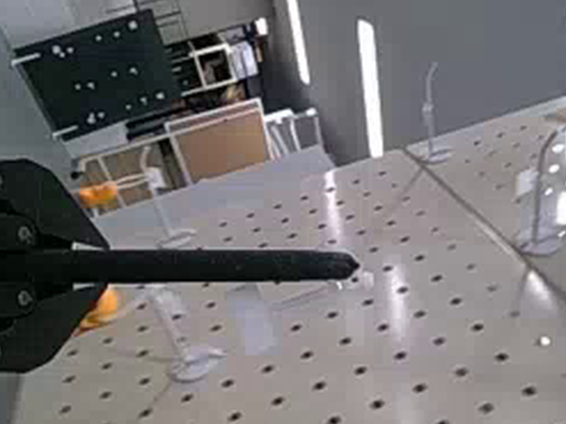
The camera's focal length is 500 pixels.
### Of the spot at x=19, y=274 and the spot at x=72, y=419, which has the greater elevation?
The spot at x=19, y=274.

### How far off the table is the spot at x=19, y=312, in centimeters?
20.3 cm.

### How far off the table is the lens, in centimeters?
26.5 cm.

